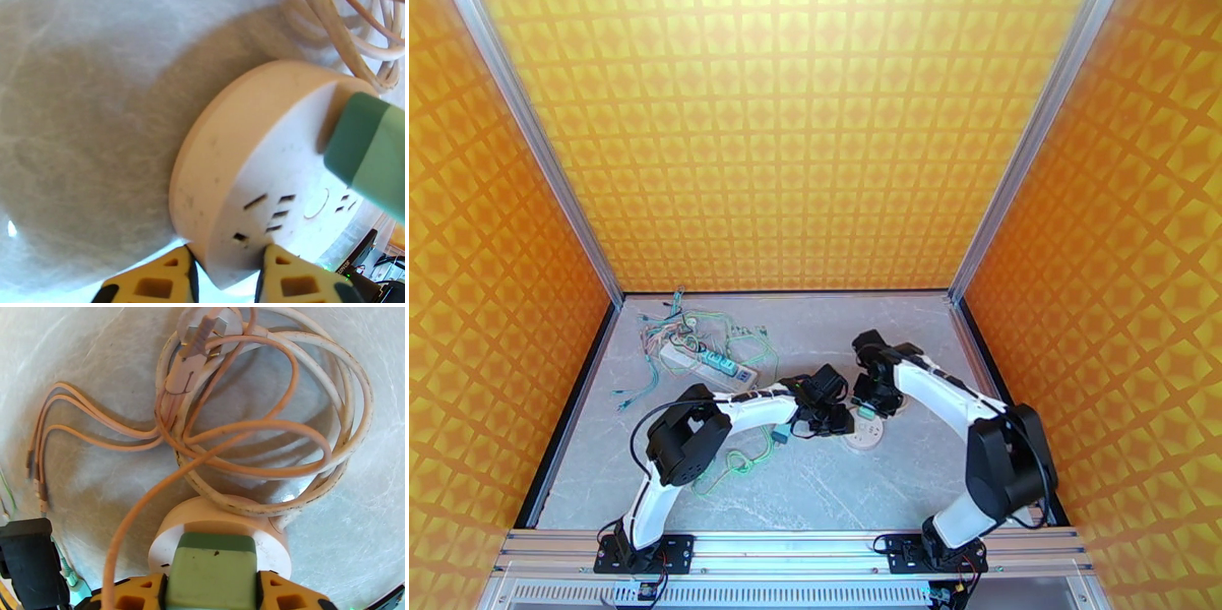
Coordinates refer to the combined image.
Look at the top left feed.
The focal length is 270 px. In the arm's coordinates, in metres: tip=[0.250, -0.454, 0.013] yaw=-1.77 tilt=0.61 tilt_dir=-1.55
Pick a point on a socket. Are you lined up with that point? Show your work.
Socket: pixel (257, 173)
Spot straight below the gripper: (227, 252)
Offset right in the image ≈ 0.000 m
Offset up in the image ≈ 0.041 m
Image right, in the arm's axes = (cos(yaw), sin(yaw)) = (cos(-1.77), sin(-1.77)) = (-0.198, -0.980)
Image up, in the arm's axes = (-sin(yaw), cos(yaw)) = (0.980, -0.198)
Move = offset right * image right + offset up * image up = 0.000 * (-0.198, -0.980) + 0.041 * (0.980, -0.198) = (0.040, -0.008) m
Target = tip + move = (0.250, -0.454) + (0.040, -0.008) = (0.290, -0.462) m
Length of the move = sqrt(0.040^2 + (-0.008)^2) = 0.041 m
Lined up (within 0.02 m)? 0.041 >= 0.02, so no
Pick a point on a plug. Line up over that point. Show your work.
Plug: pixel (376, 158)
Spot straight below the gripper: (227, 252)
Offset right in the image ≈ 0.024 m
Offset up in the image ≈ 0.047 m
Image right, in the arm's axes = (cos(yaw), sin(yaw)) = (cos(-1.77), sin(-1.77)) = (-0.198, -0.980)
Image up, in the arm's axes = (-sin(yaw), cos(yaw)) = (0.980, -0.198)
Move = offset right * image right + offset up * image up = 0.024 * (-0.198, -0.980) + 0.047 * (0.980, -0.198) = (0.041, -0.033) m
Target = tip + move = (0.250, -0.454) + (0.041, -0.033) = (0.291, -0.487) m
Length of the move = sqrt(0.041^2 + (-0.033)^2) = 0.053 m
Already lined up (within 0.02 m)? 0.053 >= 0.02, so no
